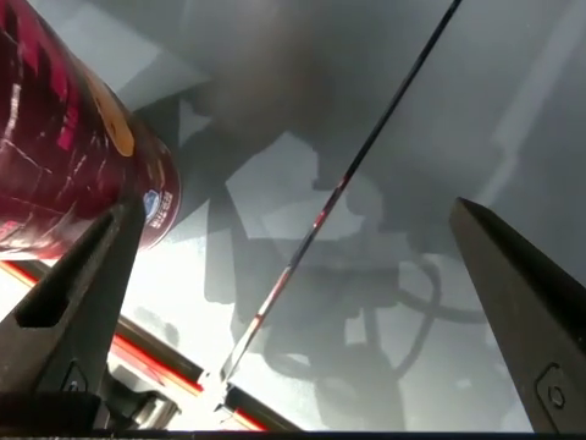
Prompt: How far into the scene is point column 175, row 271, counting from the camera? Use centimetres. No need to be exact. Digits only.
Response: 20

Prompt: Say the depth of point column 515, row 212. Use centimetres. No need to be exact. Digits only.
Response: 22

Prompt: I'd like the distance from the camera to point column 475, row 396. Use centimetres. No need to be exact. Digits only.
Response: 20

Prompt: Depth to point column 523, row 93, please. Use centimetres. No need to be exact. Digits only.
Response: 23

